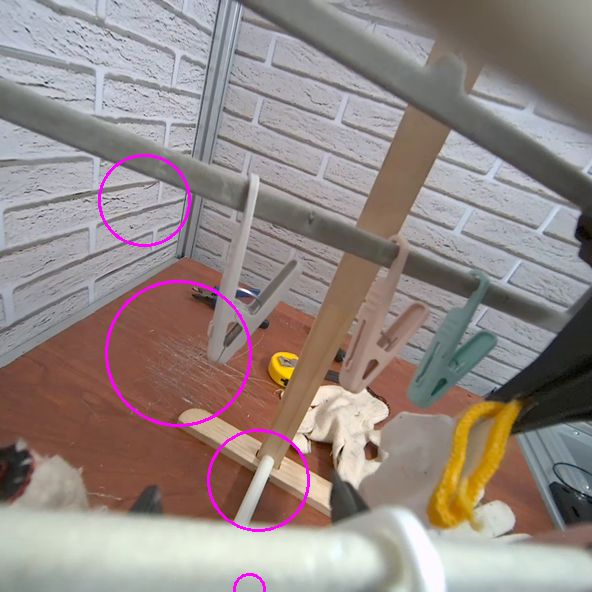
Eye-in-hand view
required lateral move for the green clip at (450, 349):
right
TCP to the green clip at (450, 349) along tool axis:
9 cm
